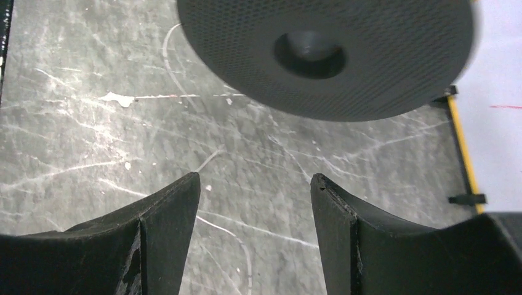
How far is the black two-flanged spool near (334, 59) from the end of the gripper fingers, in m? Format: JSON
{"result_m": 0.101}
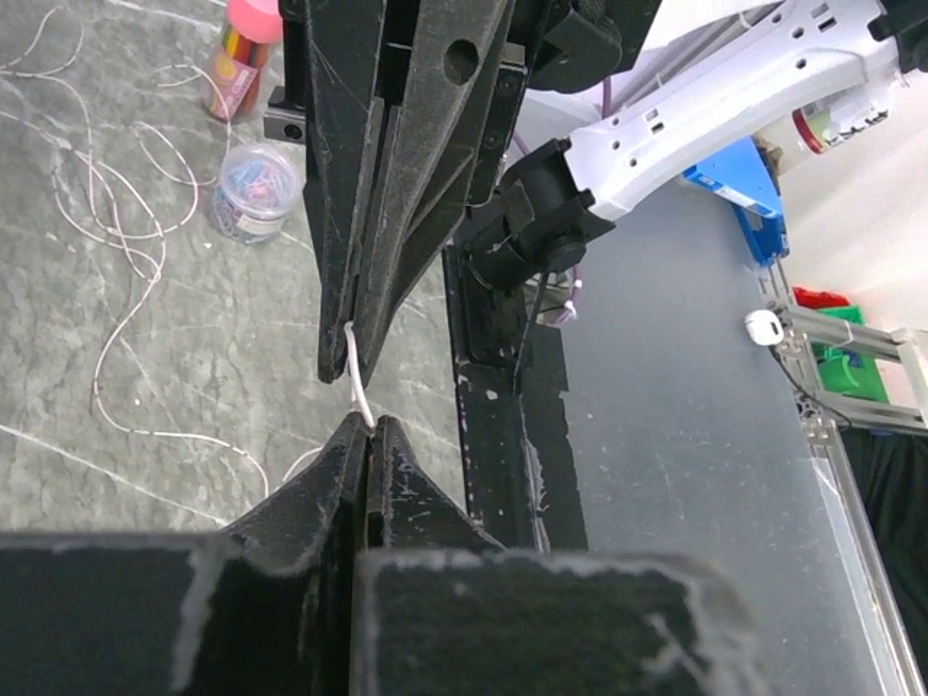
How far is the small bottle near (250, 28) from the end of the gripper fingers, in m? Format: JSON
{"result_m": 0.406}
